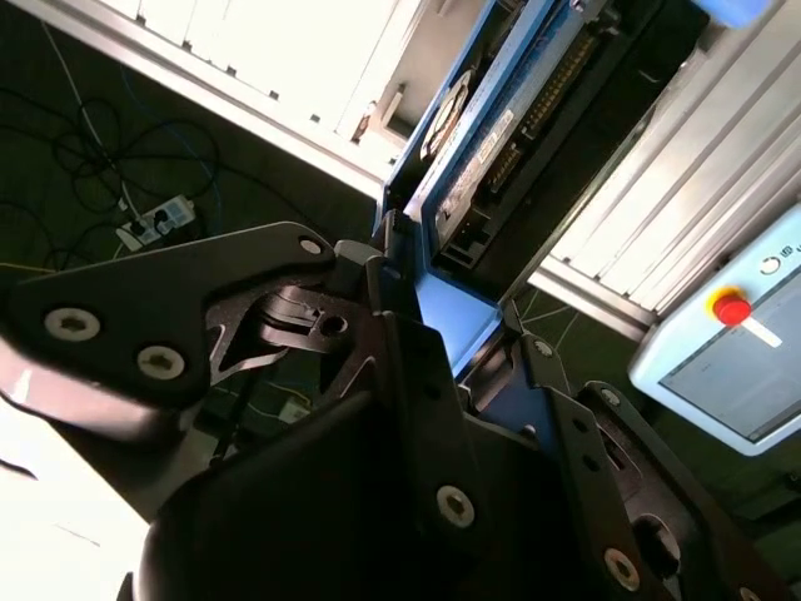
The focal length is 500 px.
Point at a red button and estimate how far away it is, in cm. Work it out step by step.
Pixel: (732, 309)
Edges: (720, 298), (743, 321)
Span in pixels = √((743 - 720)² + (321 - 298)²) = 33 px
True span ≈ 3.0 cm
Distance = focal length × true span / span in pixels = 500 × 3.0 / 33 = 45.5 cm
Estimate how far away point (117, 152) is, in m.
1.301
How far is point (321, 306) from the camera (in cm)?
10.9
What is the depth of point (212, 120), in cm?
125.7
